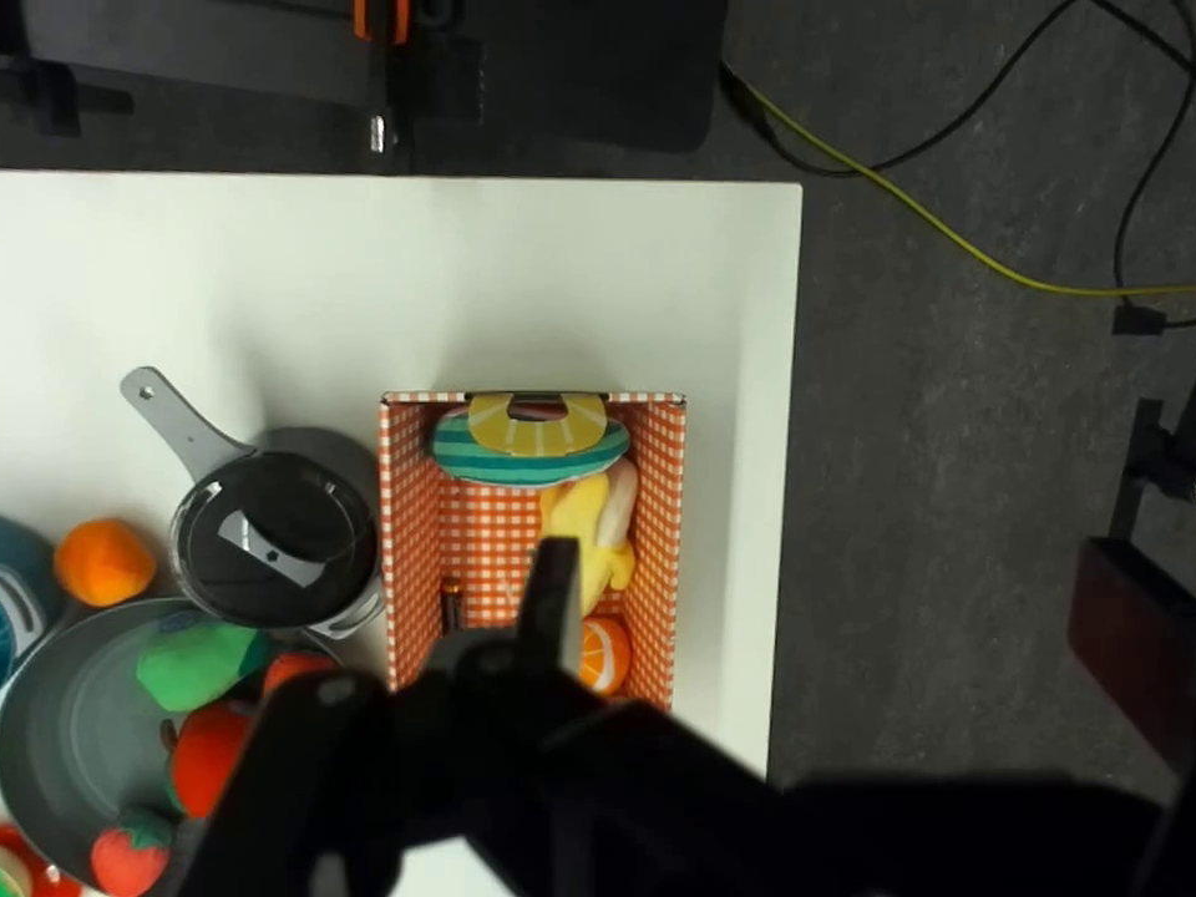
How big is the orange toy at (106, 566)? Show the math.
Actual size: about 5.6 cm
Opposite edges: (71, 531), (135, 596)
Size in pixels = sqrt((135 - 71)^2 + (596 - 531)^2) = 91 px
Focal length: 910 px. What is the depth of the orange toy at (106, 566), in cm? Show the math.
Distance from the camera = focal length * actual size / size in pixels = 910 * 5.6 / 91 = 56.0 cm
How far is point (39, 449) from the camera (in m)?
0.592
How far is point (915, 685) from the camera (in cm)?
174.0
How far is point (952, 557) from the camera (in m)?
1.670
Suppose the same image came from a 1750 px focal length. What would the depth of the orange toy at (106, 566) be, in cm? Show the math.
Distance from the camera = focal length * actual size / size in pixels = 1750 * 5.6 / 91 = 107.7 cm
